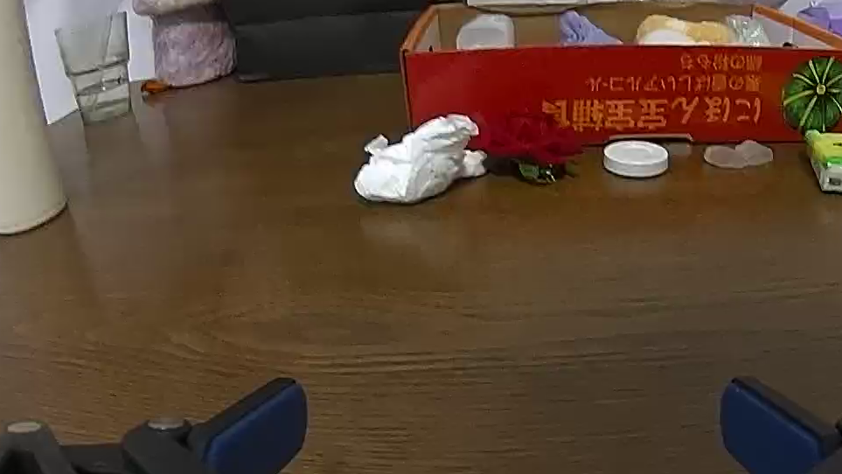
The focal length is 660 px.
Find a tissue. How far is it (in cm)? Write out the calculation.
Location: (419, 159)
Opposite edges: (353, 184), (467, 147)
Size in the image = sqrt((467 - 353)**2 + (184 - 147)**2) = 120 px
Actual size ~ 6.7 cm
Distance = focal length * actual size / size in the image = 660 * 6.7 / 120 = 36.9 cm
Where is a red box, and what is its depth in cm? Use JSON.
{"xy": [633, 96], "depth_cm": 42.1}
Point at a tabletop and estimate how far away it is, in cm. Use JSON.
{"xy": [519, 302], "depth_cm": 27.6}
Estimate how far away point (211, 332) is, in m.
0.259
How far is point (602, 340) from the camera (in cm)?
25.0
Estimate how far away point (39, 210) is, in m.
0.358
